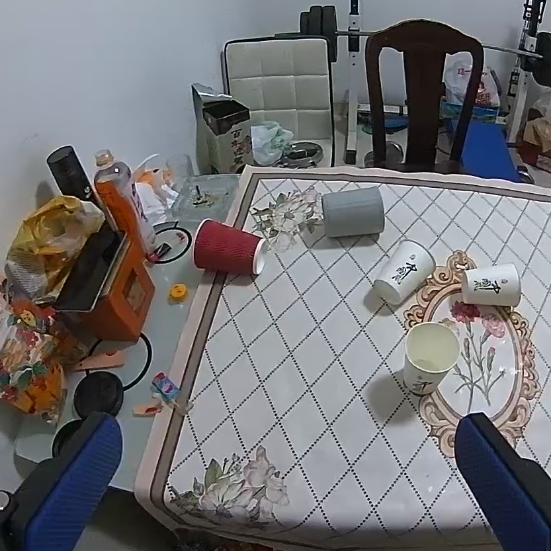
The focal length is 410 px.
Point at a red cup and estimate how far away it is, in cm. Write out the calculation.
Location: (221, 249)
Edges: (194, 243), (264, 252)
Span in pixels = √((264 − 194)² + (252 − 243)²) = 71 px
Real span ≈ 11.9 cm
Distance from the camera = focal length × real span ÷ span in pixels = 410 × 11.9 ÷ 71 = 68.7 cm
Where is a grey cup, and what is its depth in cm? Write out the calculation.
Location: (350, 213)
Edges: (323, 215), (384, 209)
Span in pixels = √((384 − 323)² + (215 − 209)²) = 61 px
Real span ≈ 10.7 cm
Distance from the camera = focal length × real span ÷ span in pixels = 410 × 10.7 ÷ 61 = 71.9 cm
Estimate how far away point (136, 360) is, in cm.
62.2
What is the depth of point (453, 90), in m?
1.919
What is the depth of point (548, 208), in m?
0.759
